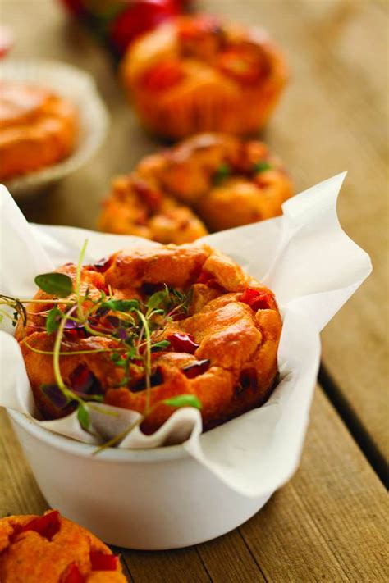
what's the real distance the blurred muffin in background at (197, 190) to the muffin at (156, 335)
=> 150 mm
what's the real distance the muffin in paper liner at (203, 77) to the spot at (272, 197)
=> 88 mm
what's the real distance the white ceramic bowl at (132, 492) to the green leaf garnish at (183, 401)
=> 34 mm
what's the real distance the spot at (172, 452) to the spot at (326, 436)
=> 88 mm
